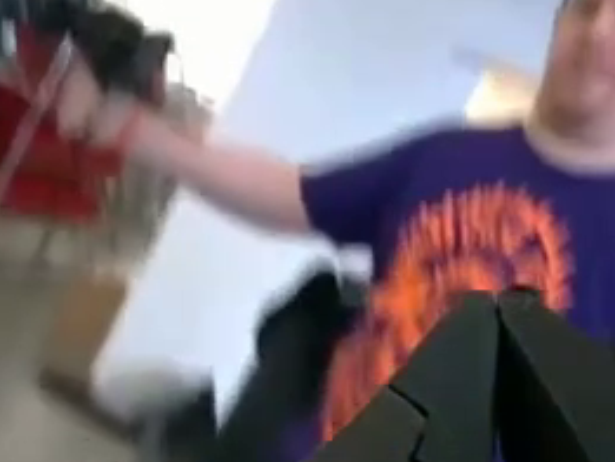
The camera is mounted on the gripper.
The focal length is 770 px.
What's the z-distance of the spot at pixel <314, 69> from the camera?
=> 141.7 inches
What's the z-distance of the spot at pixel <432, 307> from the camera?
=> 36.6 inches
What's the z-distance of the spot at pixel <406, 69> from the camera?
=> 137.1 inches
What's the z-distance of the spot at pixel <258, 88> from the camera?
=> 144.0 inches
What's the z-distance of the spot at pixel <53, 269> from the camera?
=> 188.1 inches
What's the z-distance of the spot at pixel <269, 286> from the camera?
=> 136.7 inches
